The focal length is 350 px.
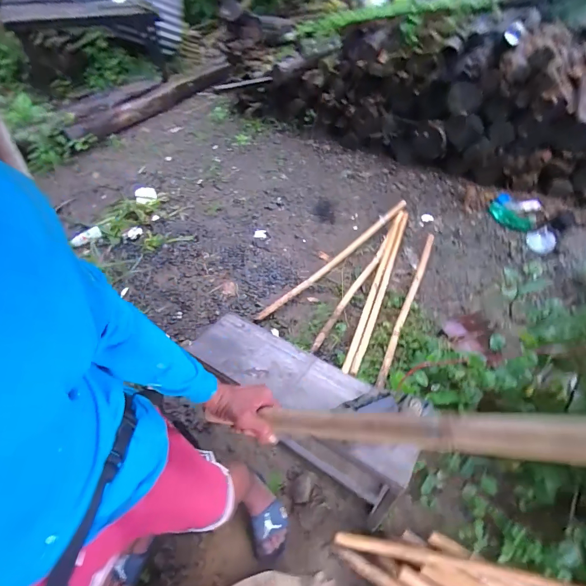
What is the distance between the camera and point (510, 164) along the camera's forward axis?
2.076 meters

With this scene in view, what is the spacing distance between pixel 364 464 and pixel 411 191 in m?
1.940

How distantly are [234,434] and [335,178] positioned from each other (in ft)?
6.101

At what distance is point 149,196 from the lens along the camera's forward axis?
235.1 cm

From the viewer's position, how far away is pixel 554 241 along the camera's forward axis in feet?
5.839

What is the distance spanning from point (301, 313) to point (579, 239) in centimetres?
149.7

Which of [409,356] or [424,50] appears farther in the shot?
[424,50]

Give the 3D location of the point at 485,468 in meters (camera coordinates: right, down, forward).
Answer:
(0.644, 0.590, 1.166)

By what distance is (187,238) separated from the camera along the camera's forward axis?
2.109 metres

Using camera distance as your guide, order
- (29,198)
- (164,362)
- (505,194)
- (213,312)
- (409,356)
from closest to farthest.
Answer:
1. (29,198)
2. (164,362)
3. (409,356)
4. (213,312)
5. (505,194)

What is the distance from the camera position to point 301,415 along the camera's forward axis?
1.562 feet

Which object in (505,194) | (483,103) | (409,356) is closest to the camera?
(409,356)

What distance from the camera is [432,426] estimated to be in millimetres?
373

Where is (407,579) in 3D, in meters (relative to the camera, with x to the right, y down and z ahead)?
(0.300, 0.751, 0.913)

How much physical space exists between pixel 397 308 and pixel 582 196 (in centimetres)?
149.4

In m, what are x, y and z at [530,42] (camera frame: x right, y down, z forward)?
(1.125, -1.186, 1.648)

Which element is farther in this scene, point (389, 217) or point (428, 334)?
point (389, 217)

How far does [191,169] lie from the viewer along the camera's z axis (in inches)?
103.21

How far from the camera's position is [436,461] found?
1160 millimetres

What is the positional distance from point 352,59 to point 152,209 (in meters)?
1.588

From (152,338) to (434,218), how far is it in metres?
2.035

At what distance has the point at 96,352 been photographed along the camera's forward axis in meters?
0.428

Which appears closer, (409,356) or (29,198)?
(29,198)
